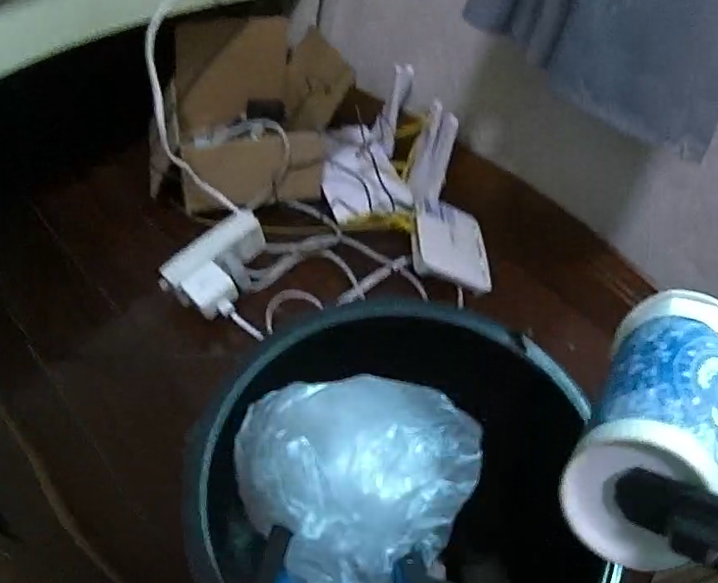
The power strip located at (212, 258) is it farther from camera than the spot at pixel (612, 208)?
No
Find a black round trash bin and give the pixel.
(221, 446)
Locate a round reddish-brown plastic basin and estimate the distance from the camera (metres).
This photo doesn't show any round reddish-brown plastic basin.
